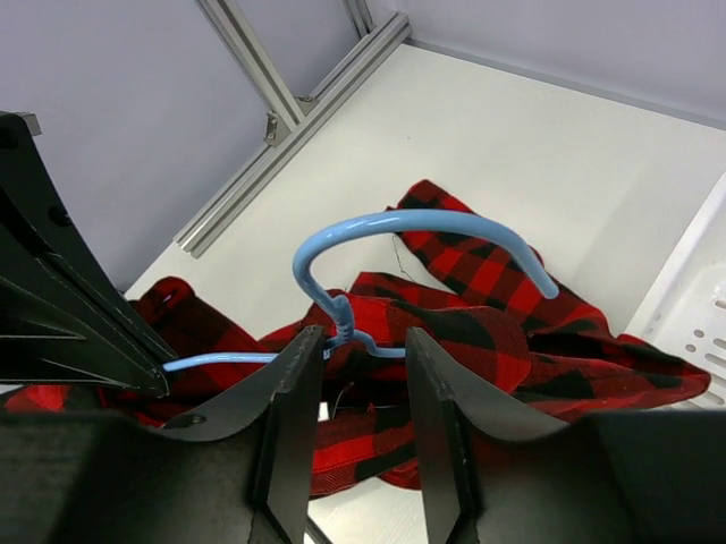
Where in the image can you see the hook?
[385,228]

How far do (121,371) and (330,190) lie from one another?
60.1 centimetres

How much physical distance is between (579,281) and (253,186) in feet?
1.809

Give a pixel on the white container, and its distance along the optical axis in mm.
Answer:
[699,295], 472 mm

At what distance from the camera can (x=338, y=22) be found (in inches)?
34.95

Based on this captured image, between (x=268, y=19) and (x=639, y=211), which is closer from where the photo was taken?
(x=639, y=211)

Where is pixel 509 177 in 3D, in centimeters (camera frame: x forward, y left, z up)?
(64.8, -20.8, 14.6)

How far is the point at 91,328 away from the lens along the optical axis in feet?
0.555

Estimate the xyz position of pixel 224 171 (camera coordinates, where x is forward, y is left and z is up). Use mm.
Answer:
(865, 280, 206)

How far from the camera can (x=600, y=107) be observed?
2.142 ft

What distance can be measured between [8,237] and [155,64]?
2.082 feet

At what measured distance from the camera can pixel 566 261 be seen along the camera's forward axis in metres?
0.563

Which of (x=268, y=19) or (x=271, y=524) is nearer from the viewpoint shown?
(x=271, y=524)

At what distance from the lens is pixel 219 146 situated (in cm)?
82.8

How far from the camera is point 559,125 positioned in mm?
662

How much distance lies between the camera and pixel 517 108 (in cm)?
70.2

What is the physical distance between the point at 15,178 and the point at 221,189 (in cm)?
64.8

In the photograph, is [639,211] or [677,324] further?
[639,211]

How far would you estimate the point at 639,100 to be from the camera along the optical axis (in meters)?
0.643
